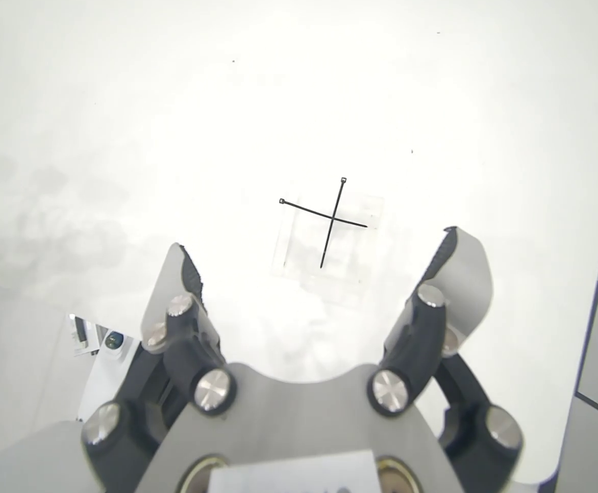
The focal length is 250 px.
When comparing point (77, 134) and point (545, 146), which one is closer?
point (545, 146)

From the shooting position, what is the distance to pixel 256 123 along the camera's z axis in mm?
272

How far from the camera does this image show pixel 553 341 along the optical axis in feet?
0.678

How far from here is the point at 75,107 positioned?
0.320 meters

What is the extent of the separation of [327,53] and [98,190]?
0.340 meters

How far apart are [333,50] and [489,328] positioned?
34.5cm

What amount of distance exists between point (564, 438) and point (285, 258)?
30.8 cm

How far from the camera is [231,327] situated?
26.7 cm

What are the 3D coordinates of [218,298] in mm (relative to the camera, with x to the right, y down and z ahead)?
(-90, 58, 272)

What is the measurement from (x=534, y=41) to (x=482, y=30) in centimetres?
5.3

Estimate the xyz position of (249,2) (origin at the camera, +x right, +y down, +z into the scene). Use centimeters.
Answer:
(-6.1, -31.1, 27.4)

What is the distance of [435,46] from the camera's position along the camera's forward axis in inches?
9.18

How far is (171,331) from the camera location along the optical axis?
76 millimetres

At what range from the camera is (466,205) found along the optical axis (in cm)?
22.3

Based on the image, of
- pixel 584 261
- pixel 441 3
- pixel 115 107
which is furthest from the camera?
pixel 115 107

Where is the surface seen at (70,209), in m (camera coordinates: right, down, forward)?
(-0.304, -0.051, 0.317)

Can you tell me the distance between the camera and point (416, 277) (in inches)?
9.09

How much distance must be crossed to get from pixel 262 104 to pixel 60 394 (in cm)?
165.0

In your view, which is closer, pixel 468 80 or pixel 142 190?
pixel 468 80

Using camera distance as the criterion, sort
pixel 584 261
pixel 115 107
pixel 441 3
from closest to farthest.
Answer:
pixel 584 261, pixel 441 3, pixel 115 107

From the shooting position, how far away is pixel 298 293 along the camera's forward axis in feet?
0.834

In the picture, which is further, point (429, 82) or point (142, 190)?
point (142, 190)

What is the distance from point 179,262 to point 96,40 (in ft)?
1.434
